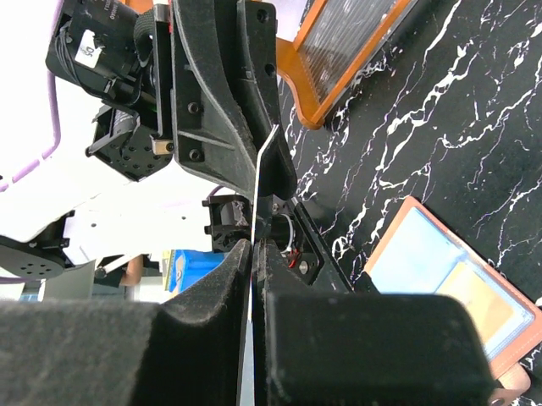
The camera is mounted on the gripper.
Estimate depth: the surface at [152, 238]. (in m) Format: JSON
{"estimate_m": 0.460}
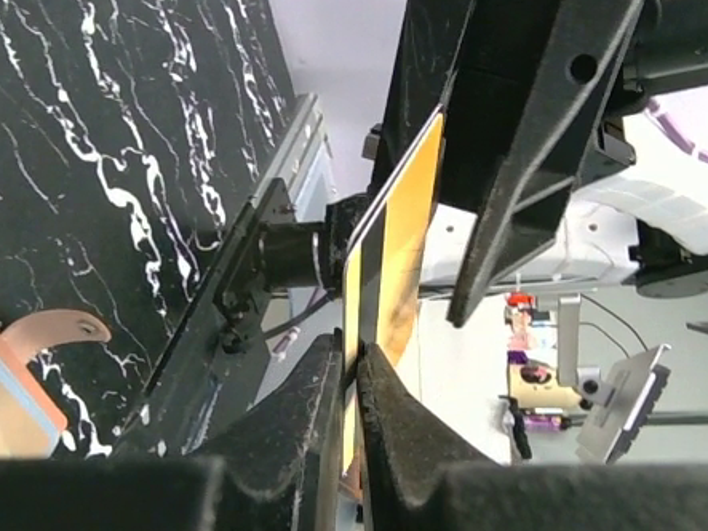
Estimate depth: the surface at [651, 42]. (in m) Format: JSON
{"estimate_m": 0.256}
